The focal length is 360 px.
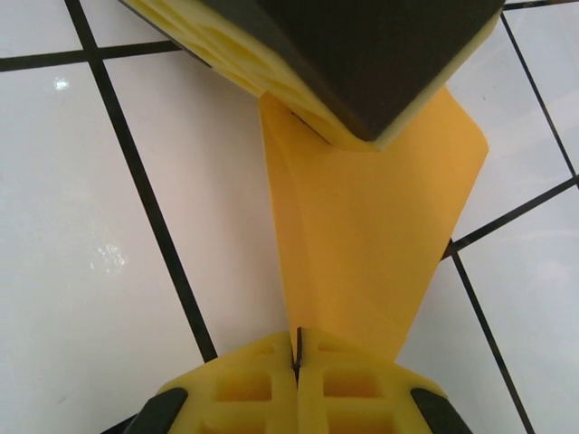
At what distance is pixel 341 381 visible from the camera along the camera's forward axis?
0.071 m

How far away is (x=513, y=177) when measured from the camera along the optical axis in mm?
165

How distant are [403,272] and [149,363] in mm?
86

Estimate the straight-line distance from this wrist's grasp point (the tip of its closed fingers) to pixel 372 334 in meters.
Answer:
0.035

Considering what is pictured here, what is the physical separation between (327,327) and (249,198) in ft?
0.154

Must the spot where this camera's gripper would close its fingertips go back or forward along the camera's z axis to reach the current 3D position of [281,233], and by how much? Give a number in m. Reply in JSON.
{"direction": "forward", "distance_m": 0.020}

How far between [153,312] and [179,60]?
78mm

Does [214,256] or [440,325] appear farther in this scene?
[440,325]

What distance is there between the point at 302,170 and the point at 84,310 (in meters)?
0.075

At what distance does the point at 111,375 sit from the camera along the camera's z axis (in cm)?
8.9

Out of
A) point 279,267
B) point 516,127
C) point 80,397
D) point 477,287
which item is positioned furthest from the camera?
point 516,127

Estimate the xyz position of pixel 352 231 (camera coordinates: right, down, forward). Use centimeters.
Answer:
(2.1, 0.3, 11.9)

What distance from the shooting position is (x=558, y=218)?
0.563 feet

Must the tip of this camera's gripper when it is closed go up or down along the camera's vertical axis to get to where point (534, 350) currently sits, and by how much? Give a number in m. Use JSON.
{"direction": "down", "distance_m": 0.020}

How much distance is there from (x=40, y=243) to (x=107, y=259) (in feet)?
0.052

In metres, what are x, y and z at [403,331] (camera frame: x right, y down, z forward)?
(0.040, 0.038, 0.124)

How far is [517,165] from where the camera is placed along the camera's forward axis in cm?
16.8

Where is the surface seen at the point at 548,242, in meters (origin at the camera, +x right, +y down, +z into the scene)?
(0.121, 0.010, 0.165)

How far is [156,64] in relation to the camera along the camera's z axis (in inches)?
4.35

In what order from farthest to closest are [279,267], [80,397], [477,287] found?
[477,287] → [279,267] → [80,397]

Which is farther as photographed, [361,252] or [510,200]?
[510,200]

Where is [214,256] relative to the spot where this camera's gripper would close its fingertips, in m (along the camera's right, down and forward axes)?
(-0.024, -0.024, 0.012)

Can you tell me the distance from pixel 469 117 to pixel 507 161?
0.099ft

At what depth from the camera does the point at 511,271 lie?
15.2 centimetres

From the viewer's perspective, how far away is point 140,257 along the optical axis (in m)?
0.098

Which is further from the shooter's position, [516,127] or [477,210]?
[516,127]

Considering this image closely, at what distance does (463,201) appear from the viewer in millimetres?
147
